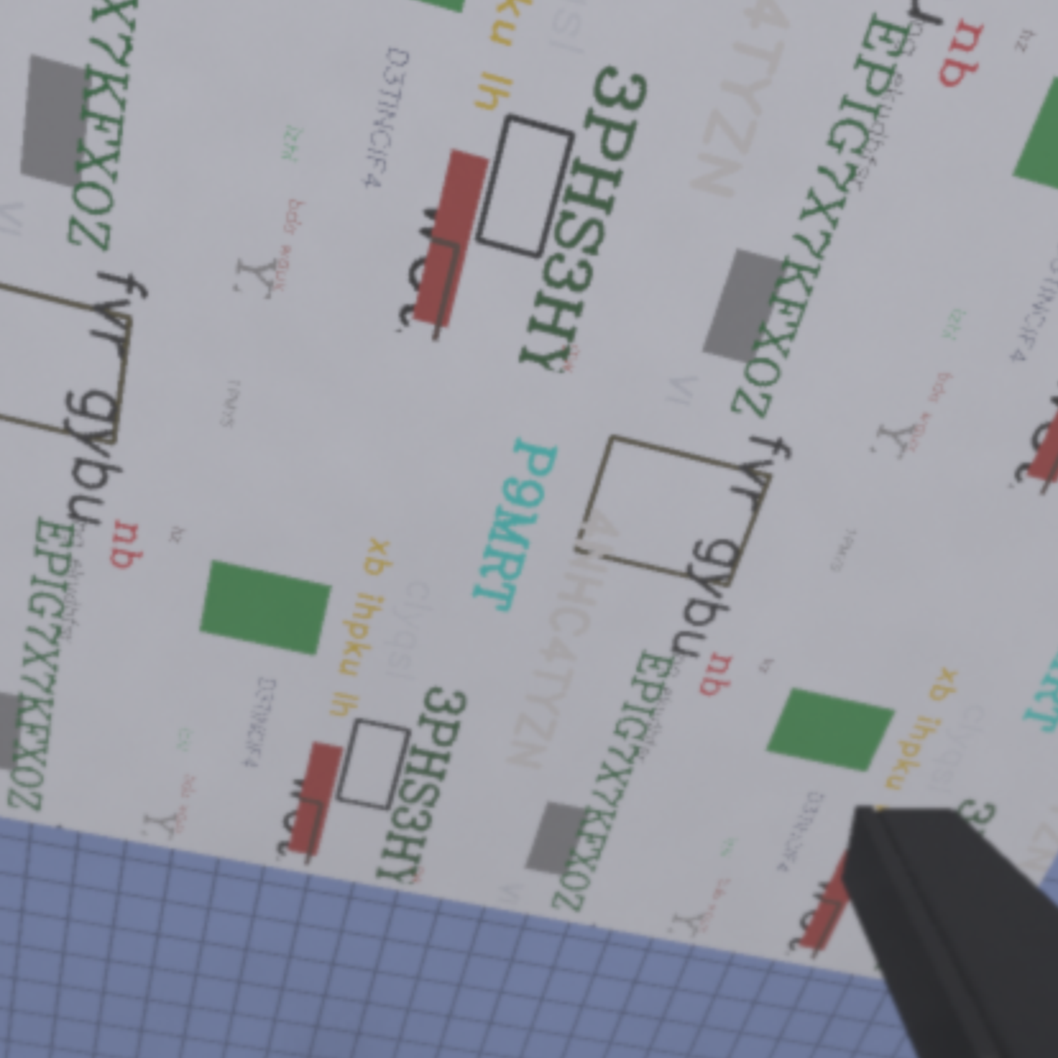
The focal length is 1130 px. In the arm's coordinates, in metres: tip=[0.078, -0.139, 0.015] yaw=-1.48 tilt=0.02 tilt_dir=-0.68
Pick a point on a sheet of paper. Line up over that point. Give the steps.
Sheet of paper: pixel (481, 397)
Spot straight below the gripper: (398, 482)
Gap right in the image ≈ 0.013 m
Gap up in the image ≈ 0.015 m
Image right, in the arm's axes = (cos(yaw), sin(yaw)) = (cos(-1.48), sin(-1.48)) = (0.091, -0.996)
Image up, in the arm's axes = (-sin(yaw), cos(yaw)) = (0.996, 0.091)
Move = gap right × image right + gap up × image up = 0.013 × (0.091, -0.996) + 0.015 × (0.996, 0.091) = (0.016, -0.012) m
Target = tip + move = (0.078, -0.139) + (0.016, -0.012) = (0.094, -0.151) m
Distance to move = √(0.016² + (-0.012)²) = 0.02000 m
Already lined up (within 0.02 m)? 0.02000 ≥ 0.02, so no
